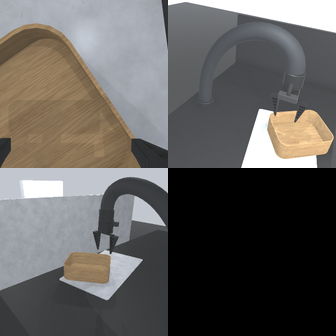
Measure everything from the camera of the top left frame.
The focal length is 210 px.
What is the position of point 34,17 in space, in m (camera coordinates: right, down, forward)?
(-0.062, -0.083, 0.255)

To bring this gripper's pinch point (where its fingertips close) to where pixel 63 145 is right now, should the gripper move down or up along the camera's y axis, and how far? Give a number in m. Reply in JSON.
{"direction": "down", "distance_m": 0.041}

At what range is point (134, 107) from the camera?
0.891 ft

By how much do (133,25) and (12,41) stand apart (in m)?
0.150

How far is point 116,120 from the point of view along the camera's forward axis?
0.269m

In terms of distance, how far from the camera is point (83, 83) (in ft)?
0.861

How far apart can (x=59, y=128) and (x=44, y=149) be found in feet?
0.115

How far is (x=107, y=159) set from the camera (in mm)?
274

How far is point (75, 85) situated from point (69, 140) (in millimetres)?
72

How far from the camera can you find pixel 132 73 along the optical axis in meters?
0.267

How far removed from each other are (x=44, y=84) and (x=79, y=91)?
0.044 meters

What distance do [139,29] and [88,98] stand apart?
109 mm

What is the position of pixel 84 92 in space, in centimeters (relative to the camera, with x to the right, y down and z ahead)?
(0.0, 1.1, 26.4)

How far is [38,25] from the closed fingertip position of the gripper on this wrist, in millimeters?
106

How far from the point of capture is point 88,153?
0.272 metres

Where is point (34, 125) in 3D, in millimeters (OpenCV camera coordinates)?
(-64, 53, 265)

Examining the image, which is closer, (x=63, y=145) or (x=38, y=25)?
(x=38, y=25)

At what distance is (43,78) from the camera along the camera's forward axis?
10.22 inches

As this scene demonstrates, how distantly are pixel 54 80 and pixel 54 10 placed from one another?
3.44 inches

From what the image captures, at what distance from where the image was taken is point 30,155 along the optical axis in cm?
26.9

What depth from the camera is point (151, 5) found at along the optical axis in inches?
10.22
